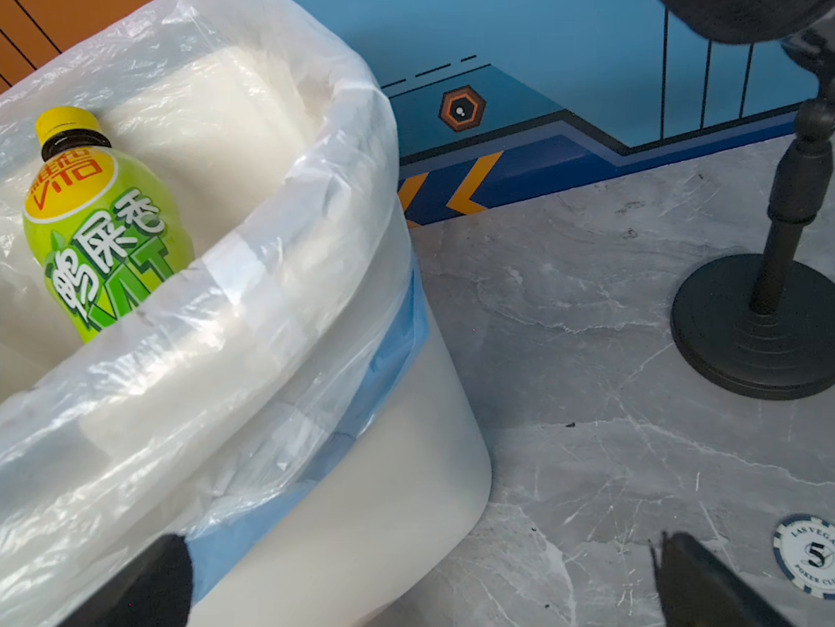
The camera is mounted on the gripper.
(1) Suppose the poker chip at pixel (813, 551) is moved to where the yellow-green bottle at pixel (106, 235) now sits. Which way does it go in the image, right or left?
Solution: Left
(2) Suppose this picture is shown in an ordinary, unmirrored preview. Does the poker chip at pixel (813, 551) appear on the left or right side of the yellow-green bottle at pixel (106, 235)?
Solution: Right
